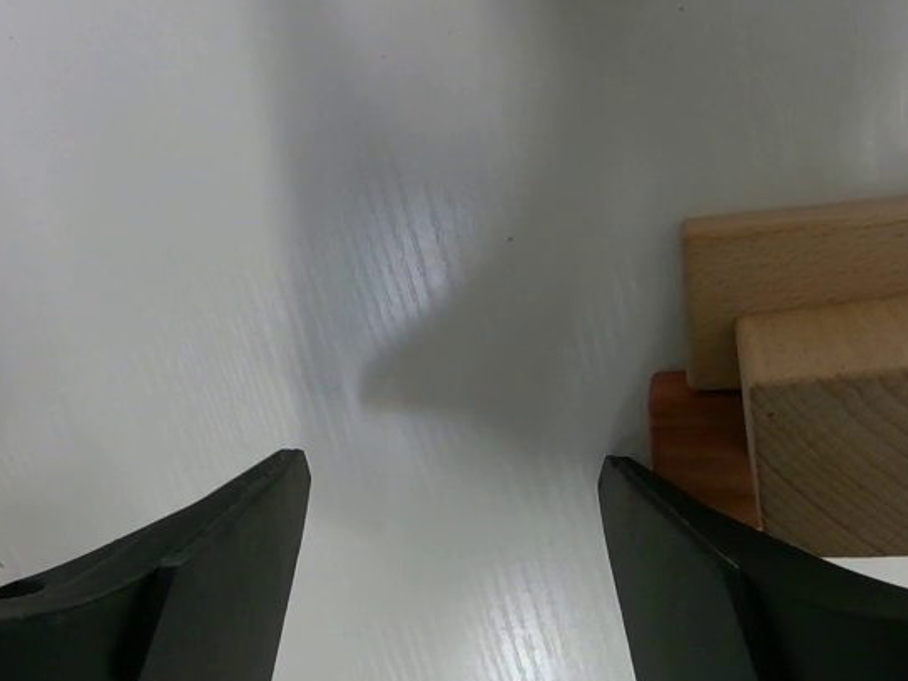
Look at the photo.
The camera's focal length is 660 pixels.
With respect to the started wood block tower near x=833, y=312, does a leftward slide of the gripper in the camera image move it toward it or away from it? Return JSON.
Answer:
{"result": "away from it"}
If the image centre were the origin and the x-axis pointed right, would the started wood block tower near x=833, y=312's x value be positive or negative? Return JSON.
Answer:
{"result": "positive"}
